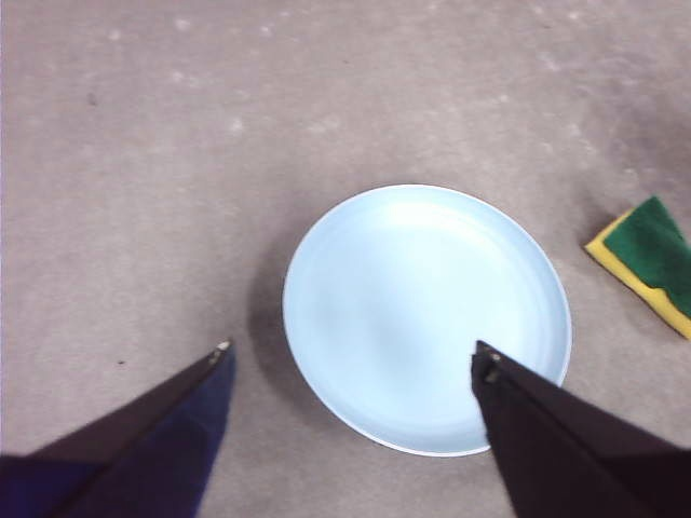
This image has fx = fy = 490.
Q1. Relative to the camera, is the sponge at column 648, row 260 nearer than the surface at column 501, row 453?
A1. nope

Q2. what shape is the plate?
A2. it's round.

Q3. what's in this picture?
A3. a pale blue plate sits on a speckled brownish-grey surface near a green and yellow sponge, with dark gripper fingers at the bottom.

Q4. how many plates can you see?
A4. just one

